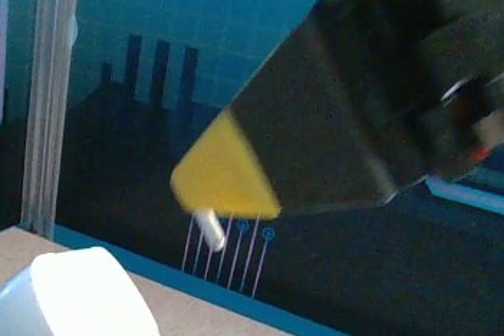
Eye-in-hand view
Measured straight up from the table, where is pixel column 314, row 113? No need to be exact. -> It's 319 millimeters up.
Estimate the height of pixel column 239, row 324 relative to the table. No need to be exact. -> It's 0 millimeters up.
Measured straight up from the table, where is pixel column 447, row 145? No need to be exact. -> It's 317 millimeters up.
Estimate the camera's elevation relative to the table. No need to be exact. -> It's 339 millimeters up.
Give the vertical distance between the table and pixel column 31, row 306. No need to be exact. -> It's 309 millimeters up.
